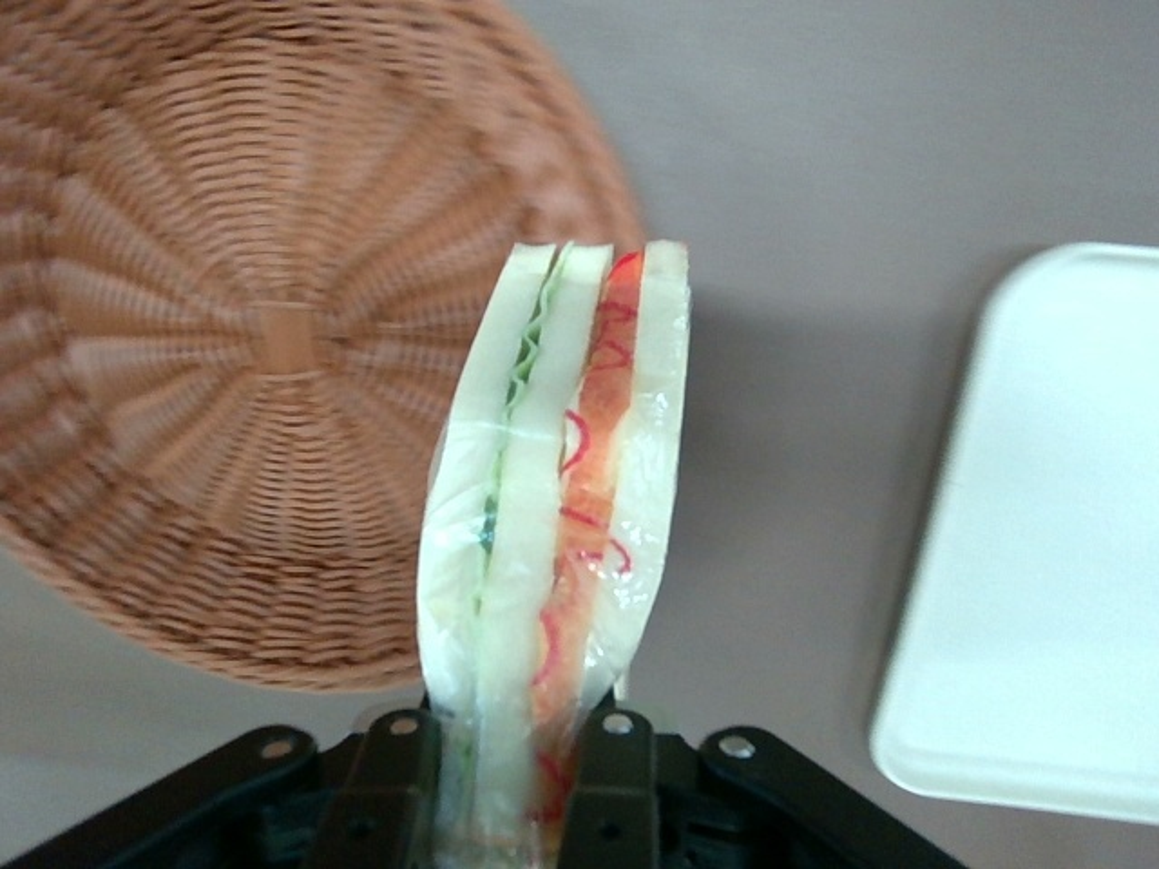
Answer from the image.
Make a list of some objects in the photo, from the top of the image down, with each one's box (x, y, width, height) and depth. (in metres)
1. brown wicker basket: [0, 0, 641, 690]; 0.281 m
2. white plastic tray: [871, 244, 288, 578]; 0.332 m

